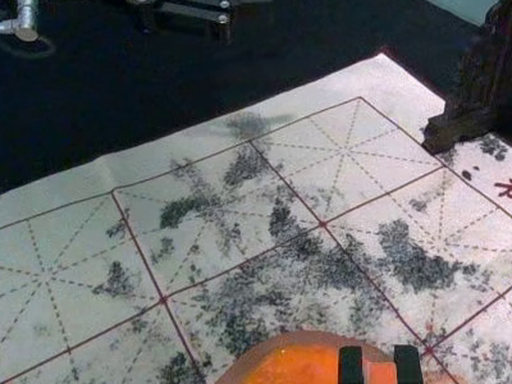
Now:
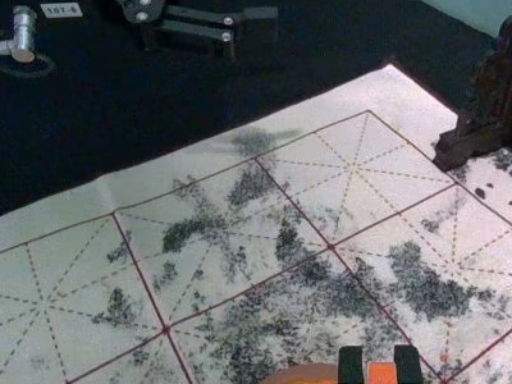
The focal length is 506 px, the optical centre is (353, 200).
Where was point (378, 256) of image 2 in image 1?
[367, 233]
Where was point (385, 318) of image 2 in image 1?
[374, 289]
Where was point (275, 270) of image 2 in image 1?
[269, 245]
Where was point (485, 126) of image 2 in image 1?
[472, 111]
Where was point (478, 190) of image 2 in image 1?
[464, 172]
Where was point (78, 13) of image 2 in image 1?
out of view
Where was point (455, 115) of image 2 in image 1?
[442, 101]
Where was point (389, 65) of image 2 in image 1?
[381, 54]
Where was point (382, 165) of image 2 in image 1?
[372, 148]
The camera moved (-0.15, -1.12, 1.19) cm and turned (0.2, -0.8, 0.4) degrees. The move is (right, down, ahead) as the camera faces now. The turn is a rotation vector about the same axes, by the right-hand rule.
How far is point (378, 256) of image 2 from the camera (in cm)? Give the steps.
Match in image 1: (367, 233)
Lens distortion: small
Corrected for the turn = (367, 233) rotated by (-0.2, 0.8, -0.4) degrees = (374, 235)
Shift in y = 235 - 256 = -21 px
Pixels from centre = 235 - 200 = 35 px
Depth = (focal length · move down - pixels from centre · move ahead) / shift = (506 · (-1.12) - 35 · 1.19) / (-21) = (-566.72 - 41.65) / (-21) = -608.37 / (-21) = 29.0 cm
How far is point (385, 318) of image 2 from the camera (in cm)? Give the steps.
Match in image 1: (374, 289)
Lens distortion: small
Corrected for the turn = (374, 289) rotated by (-0.2, 0.8, -0.4) degrees = (382, 291)
Shift in y = 291 - 318 = -27 px
Pixels from centre = 291 - 200 = 91 px
Depth = (focal length · move down - pixels from centre · move ahead) / shift = (506 · (-1.12) - 91 · 1.19) / (-27) = (-566.72 - 108.29) / (-27) = -675.01 / (-27) = 25.0 cm
